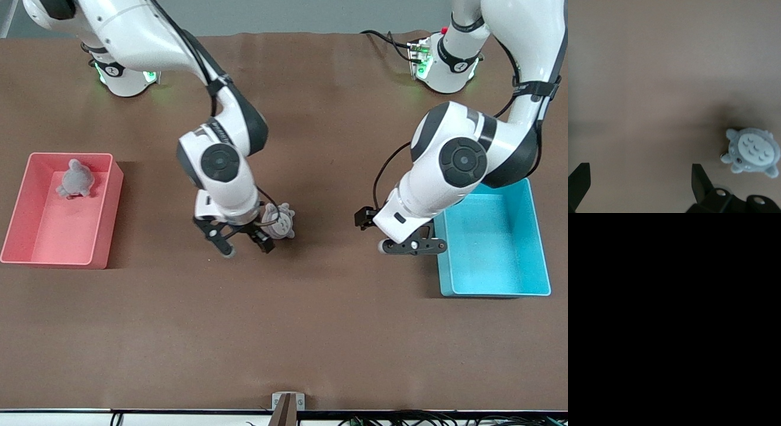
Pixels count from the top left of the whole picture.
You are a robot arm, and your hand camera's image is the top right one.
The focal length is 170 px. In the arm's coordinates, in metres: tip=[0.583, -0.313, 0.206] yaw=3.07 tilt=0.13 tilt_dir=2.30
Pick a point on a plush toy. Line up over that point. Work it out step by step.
Plush toy: pixel (751, 151)
Spot straight below the gripper: (637, 120)
Error right in the picture ≈ 0.223 m
Error up in the picture ≈ -0.061 m
Picture right, in the arm's axes = (cos(yaw), sin(yaw)) = (cos(3.07), sin(3.07)) = (-0.997, 0.072)
Picture up, in the arm's axes = (-sin(yaw), cos(yaw)) = (-0.072, -0.997)
Move = error right × picture right + error up × picture up = 0.223 × (-0.997, 0.072) + (-0.061) × (-0.072, -0.997) = (-0.218, 0.077) m
Goal = tip + move = (0.583, -0.313) + (-0.218, 0.077) = (0.365, -0.236) m
Length of the move = √((-0.218)² + 0.077²) = 0.231 m
Lined up before the move (within 0.02 m)? 0.231 ≥ 0.02, so no
